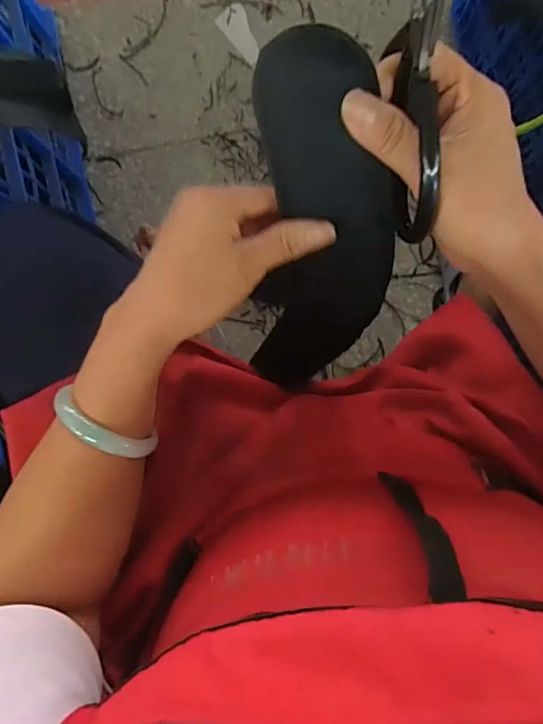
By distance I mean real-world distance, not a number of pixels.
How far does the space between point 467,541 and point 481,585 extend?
26 millimetres

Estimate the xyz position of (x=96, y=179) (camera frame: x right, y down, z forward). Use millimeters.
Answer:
(-288, -301, 822)

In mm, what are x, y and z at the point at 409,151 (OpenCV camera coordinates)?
(69, -105, 250)

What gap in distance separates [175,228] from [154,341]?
6.8cm

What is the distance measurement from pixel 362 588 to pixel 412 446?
136mm

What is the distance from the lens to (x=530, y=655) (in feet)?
0.627

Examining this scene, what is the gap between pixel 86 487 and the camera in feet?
1.051

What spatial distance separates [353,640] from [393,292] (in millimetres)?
671

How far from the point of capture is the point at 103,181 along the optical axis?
0.824 m

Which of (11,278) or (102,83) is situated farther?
(102,83)

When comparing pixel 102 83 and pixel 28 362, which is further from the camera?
pixel 102 83

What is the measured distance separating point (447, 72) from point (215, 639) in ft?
0.984

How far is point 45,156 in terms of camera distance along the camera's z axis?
68.9cm

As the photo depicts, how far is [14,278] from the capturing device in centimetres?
37.1

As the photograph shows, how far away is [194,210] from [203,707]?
0.244 meters

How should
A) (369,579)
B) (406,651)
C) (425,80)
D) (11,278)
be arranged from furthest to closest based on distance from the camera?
1. (11,278)
2. (369,579)
3. (425,80)
4. (406,651)

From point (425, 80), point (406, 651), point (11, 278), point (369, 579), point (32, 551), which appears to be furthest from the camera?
point (11, 278)

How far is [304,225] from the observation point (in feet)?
0.969

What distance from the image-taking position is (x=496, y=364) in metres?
0.402

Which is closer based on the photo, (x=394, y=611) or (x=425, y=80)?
(x=394, y=611)

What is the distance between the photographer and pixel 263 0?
0.802 m

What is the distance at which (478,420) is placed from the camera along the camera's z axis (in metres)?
0.374

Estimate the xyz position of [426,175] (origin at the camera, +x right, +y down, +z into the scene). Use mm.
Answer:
(77, -92, 246)
